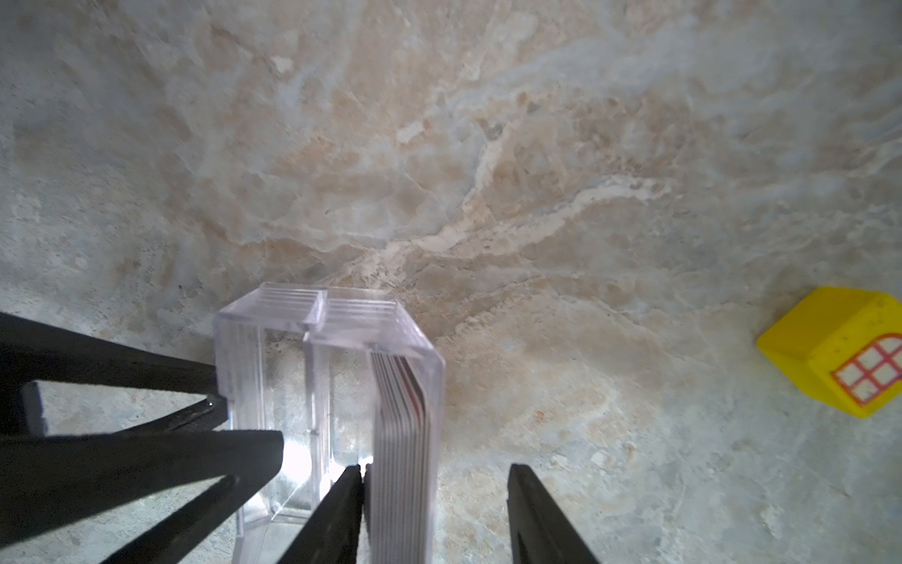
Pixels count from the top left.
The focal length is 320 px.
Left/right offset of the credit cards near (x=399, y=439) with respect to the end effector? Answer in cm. Left by 0.6 centimeters
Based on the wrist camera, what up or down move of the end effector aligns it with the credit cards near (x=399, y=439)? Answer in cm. Up by 3.5 centimeters
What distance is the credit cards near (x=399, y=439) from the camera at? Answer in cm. 6.6 centimeters
